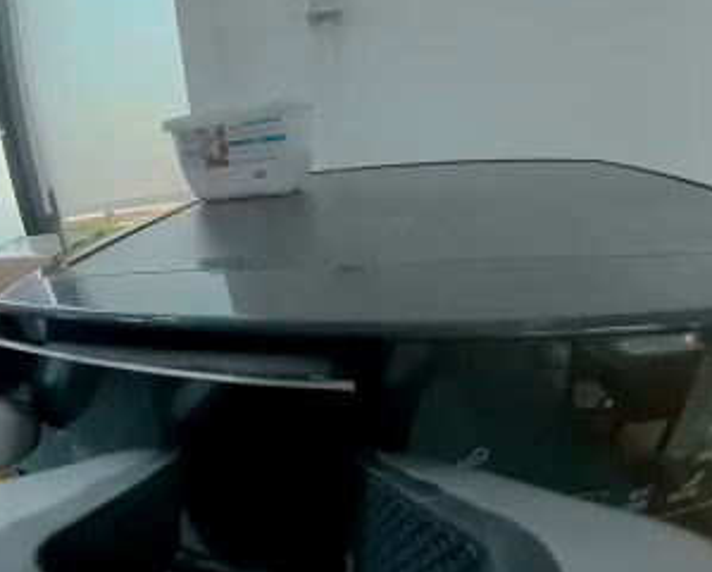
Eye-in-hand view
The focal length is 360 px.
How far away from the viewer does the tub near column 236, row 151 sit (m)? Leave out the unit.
0.334
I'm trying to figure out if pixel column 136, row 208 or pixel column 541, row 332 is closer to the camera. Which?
pixel column 541, row 332
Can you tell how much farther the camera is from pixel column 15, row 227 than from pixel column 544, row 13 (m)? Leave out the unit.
0.419
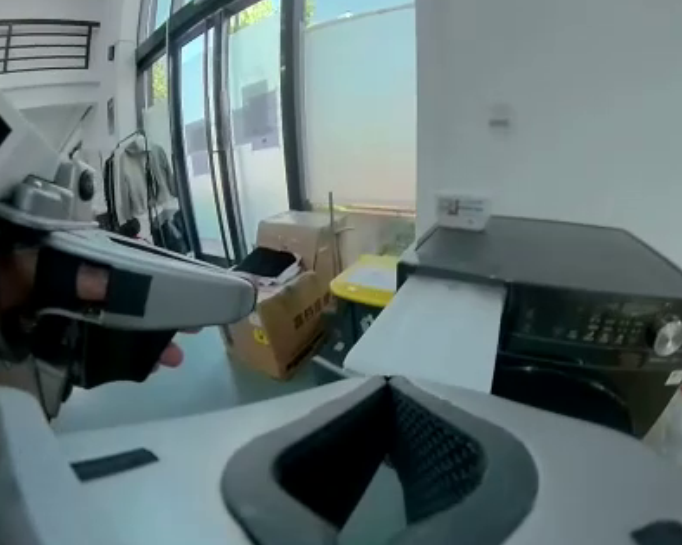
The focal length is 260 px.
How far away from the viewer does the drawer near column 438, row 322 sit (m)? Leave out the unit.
0.353
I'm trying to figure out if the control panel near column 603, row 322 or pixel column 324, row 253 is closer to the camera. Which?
control panel near column 603, row 322
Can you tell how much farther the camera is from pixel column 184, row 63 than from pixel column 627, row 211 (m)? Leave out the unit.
1.366
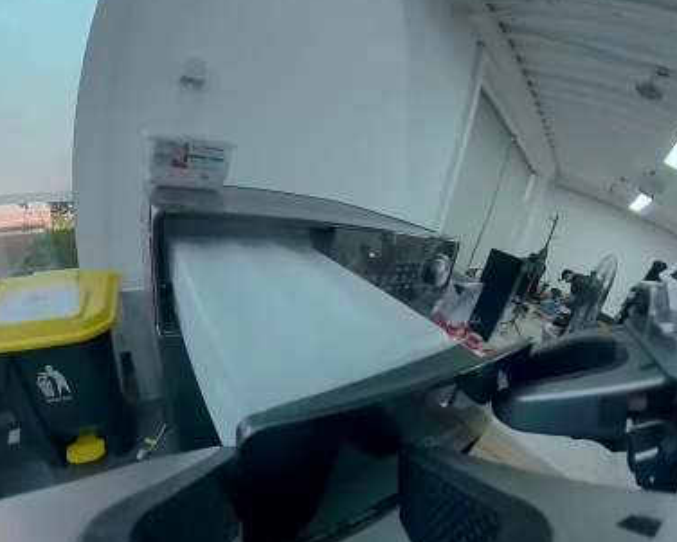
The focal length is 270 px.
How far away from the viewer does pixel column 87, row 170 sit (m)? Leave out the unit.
0.645
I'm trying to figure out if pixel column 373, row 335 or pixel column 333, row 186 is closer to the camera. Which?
pixel column 373, row 335
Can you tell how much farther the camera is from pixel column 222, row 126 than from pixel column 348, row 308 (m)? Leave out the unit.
0.774
